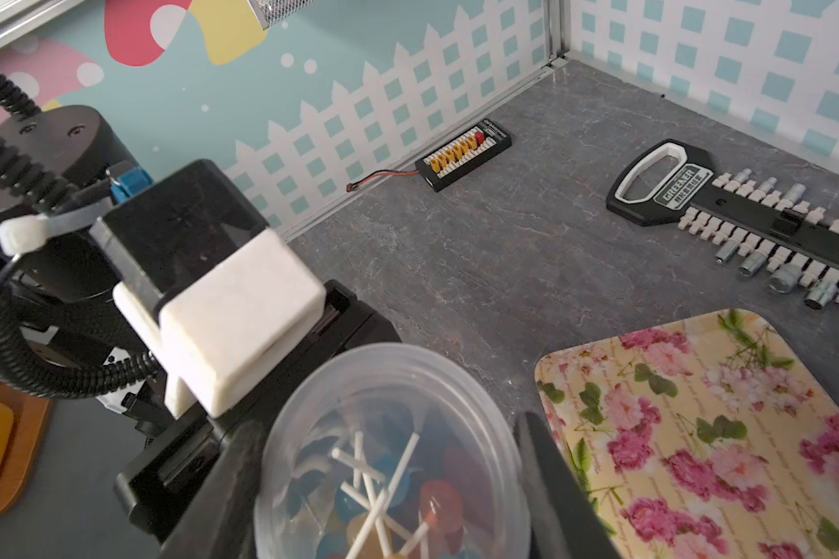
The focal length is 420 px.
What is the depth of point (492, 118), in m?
0.737
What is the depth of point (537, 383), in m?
0.437
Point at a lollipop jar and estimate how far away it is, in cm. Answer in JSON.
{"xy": [385, 380], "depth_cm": 9.4}
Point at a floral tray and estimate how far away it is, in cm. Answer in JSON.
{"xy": [748, 501], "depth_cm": 33.0}
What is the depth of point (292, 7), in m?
0.475
